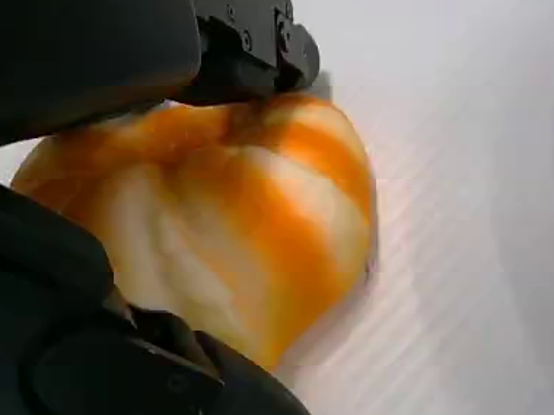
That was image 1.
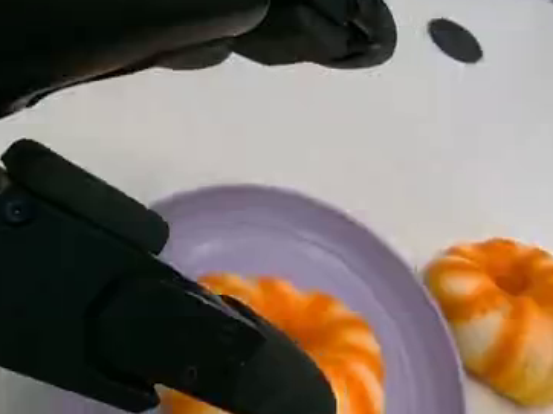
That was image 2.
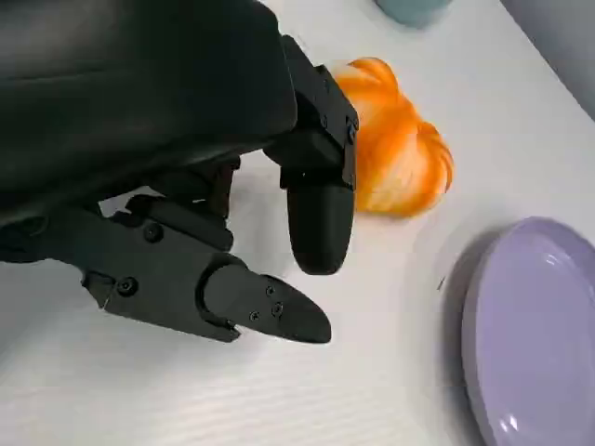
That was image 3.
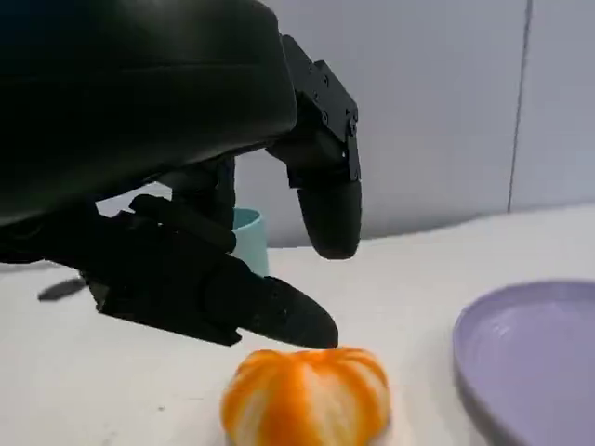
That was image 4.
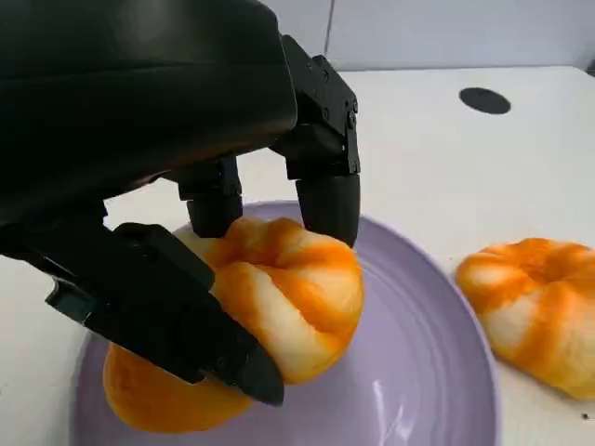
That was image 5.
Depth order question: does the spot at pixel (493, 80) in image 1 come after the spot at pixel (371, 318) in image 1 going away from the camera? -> yep
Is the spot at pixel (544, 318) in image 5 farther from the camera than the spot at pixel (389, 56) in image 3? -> nope
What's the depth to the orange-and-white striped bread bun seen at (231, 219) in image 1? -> around 12.8 centimetres
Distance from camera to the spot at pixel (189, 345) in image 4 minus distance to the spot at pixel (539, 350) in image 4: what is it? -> around 5.9 centimetres
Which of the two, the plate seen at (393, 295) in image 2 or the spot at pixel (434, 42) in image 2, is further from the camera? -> the spot at pixel (434, 42) in image 2
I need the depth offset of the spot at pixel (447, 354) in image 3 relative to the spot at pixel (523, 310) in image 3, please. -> around -3.5 centimetres
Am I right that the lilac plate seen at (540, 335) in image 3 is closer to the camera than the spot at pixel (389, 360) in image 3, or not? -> nope
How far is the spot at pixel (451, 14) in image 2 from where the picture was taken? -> around 55.2 centimetres
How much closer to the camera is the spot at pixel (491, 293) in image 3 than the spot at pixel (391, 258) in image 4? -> 18.7 centimetres
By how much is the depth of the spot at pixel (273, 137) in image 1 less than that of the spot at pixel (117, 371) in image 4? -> 15.5 centimetres
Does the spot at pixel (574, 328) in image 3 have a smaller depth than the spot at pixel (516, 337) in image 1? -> nope
